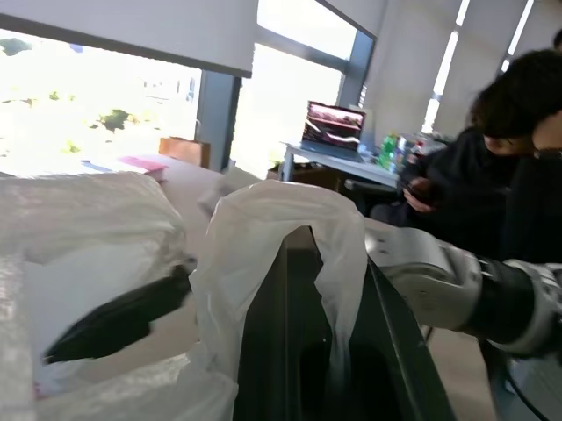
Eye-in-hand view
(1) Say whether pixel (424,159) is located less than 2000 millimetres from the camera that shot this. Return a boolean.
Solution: true
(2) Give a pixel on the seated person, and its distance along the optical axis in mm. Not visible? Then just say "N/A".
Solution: (493,167), 950 millimetres
